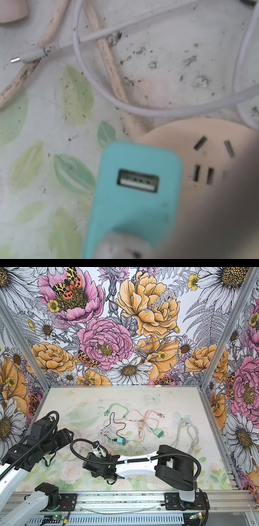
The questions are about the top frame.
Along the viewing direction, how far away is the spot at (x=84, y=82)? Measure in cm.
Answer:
roughly 16.2 cm
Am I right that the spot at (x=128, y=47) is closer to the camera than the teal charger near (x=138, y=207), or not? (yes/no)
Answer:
no
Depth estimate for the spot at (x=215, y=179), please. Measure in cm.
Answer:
roughly 10.7 cm
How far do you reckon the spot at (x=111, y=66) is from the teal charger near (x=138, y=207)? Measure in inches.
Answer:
roughly 4.5 in
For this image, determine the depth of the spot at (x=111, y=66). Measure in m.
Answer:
roughly 0.160 m
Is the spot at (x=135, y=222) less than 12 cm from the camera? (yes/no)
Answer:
yes
